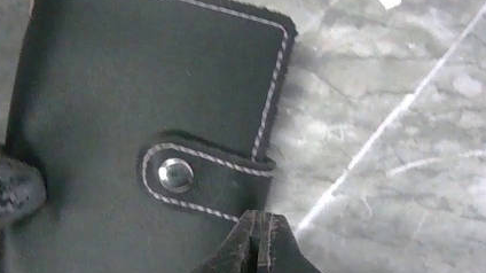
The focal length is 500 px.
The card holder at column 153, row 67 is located six centimetres from the end effector's fingertips.
